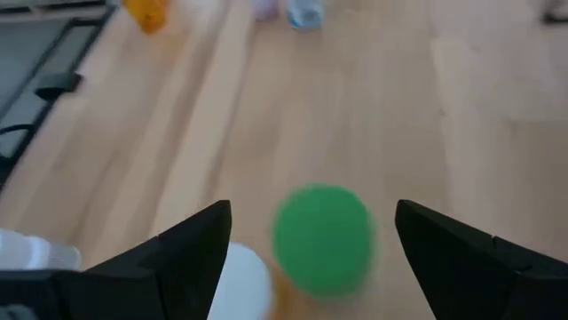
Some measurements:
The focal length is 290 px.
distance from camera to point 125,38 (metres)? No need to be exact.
0.38 m.
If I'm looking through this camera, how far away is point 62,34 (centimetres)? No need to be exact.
200 cm.
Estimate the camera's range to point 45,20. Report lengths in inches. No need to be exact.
84 in.
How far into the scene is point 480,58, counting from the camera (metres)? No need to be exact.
0.26 m.
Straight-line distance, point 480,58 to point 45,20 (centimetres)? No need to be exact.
288 cm.
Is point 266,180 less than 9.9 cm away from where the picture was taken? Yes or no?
No.
